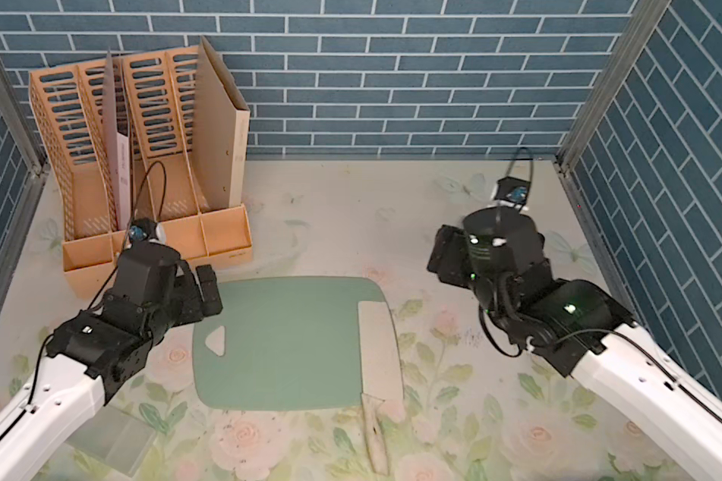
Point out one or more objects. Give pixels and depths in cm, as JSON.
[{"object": "white papers in organizer", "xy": [118, 146], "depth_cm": 86.1}]
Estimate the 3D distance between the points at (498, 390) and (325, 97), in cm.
63.1
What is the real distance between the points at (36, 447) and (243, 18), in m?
0.770
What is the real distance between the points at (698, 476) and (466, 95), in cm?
82.1
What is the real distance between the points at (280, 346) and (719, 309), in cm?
67.8
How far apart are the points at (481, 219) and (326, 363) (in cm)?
43.6
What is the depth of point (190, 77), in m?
1.106
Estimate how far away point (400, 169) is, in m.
1.229
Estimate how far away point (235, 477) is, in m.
0.820
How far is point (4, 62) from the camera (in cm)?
107.9
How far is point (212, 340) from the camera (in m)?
0.959
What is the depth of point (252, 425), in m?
0.867
